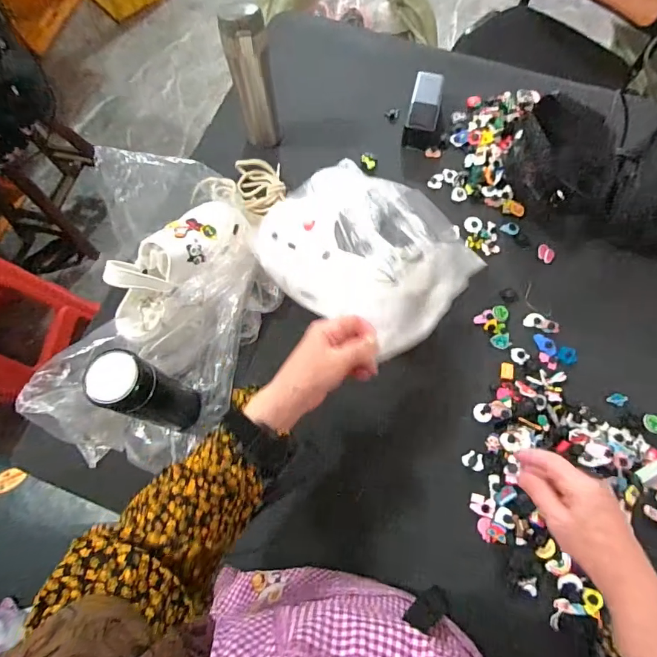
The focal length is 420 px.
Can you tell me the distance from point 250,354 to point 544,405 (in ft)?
1.44

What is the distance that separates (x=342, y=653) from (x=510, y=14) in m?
1.86

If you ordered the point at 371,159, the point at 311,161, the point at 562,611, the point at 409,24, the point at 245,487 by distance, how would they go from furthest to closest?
the point at 409,24
the point at 311,161
the point at 371,159
the point at 562,611
the point at 245,487

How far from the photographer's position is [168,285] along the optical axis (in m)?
0.58

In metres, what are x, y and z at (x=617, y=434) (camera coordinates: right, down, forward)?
(0.412, 0.150, 0.597)

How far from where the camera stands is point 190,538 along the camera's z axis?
1.197 feet

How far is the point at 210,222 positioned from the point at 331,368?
335mm

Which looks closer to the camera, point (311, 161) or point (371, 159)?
point (371, 159)

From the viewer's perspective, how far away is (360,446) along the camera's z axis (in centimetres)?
61.4

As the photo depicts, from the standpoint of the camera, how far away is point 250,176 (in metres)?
0.77

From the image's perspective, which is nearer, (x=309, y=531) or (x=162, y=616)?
(x=162, y=616)

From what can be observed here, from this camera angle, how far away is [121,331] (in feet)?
1.98

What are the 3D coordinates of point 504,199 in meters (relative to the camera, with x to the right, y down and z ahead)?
(0.303, -0.223, 0.729)

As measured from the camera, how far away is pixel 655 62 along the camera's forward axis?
140.7 cm

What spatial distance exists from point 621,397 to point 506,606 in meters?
0.34

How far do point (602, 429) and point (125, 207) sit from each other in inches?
30.39

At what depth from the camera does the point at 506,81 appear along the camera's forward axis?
85.0 centimetres

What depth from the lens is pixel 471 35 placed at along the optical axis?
1512mm

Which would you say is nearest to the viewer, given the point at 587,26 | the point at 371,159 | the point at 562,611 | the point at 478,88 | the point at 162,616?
the point at 162,616

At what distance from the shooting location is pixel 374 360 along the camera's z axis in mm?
458

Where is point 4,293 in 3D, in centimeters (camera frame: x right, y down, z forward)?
(-90.8, -9.7, 119.6)

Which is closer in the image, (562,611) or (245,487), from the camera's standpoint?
(245,487)

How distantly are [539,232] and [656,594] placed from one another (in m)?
0.54
